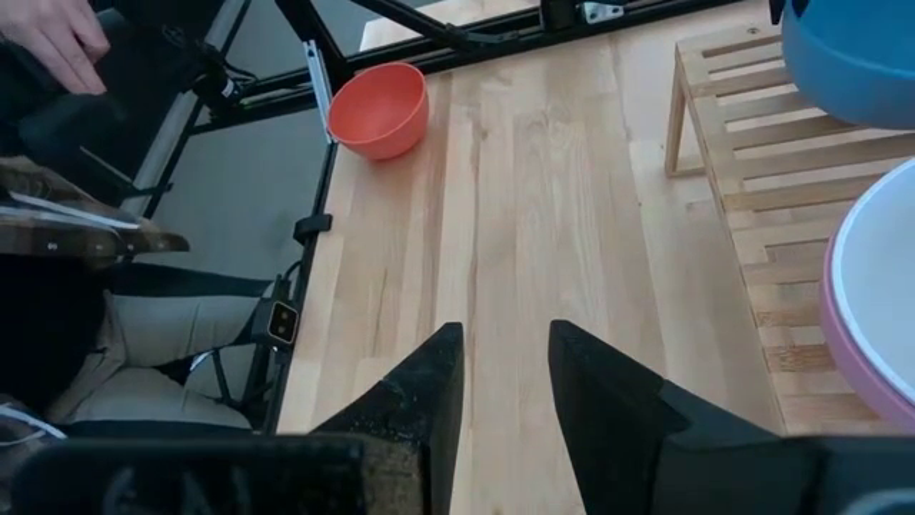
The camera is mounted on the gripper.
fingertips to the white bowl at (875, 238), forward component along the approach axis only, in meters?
0.107 m
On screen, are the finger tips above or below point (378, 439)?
above
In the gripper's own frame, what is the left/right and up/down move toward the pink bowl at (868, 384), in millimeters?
right: 167 mm / down: 64 mm
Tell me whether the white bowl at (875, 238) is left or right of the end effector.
right
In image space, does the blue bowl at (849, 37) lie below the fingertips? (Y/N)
N
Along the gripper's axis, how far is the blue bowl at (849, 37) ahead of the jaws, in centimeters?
25.7 cm
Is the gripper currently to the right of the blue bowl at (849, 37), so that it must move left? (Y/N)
N
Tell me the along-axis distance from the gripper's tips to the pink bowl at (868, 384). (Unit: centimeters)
7.1 cm
